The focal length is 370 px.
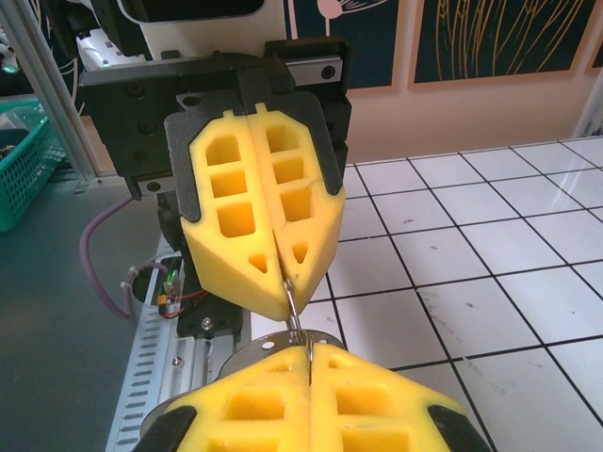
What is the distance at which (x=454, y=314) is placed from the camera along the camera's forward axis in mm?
414

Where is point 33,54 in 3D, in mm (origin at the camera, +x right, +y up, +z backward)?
(-404, 265, -557)

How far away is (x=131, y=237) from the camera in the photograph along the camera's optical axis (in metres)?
0.551

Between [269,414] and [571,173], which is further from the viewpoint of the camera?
[571,173]

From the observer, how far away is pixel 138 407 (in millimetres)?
351

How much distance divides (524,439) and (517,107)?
2.112 feet

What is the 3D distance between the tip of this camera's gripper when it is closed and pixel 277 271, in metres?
0.027

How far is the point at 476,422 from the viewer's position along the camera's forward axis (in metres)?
0.324

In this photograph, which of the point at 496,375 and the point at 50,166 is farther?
the point at 50,166

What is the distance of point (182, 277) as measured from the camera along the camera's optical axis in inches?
18.82

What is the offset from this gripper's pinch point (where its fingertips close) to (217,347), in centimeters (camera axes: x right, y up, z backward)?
(-9.2, -9.2, -30.4)

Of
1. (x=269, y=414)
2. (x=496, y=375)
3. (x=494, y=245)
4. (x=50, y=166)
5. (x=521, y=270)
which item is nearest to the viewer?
(x=269, y=414)

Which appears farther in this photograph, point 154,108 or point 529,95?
point 529,95

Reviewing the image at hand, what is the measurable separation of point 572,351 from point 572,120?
0.606 m

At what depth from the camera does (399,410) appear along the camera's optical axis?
6.5cm

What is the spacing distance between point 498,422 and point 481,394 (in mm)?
26

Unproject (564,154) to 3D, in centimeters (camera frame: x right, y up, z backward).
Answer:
(47.9, 13.6, -66.9)

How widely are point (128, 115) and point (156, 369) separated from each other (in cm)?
32.2

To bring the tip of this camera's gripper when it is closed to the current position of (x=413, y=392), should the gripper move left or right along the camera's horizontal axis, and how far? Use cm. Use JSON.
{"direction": "right", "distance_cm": 1.8}

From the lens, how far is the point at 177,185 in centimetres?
11.1

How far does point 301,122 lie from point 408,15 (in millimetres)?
610

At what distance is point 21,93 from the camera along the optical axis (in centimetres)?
88.5

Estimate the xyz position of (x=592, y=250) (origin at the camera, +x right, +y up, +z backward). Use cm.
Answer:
(37.9, -2.6, -47.9)

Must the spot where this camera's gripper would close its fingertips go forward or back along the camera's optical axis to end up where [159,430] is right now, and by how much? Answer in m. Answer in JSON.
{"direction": "back", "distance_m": 0.035}

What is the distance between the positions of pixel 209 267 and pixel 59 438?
13.44 inches

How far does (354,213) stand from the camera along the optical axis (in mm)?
569

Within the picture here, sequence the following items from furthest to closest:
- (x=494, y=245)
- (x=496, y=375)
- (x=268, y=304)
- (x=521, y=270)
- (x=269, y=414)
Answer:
(x=494, y=245) → (x=521, y=270) → (x=496, y=375) → (x=268, y=304) → (x=269, y=414)
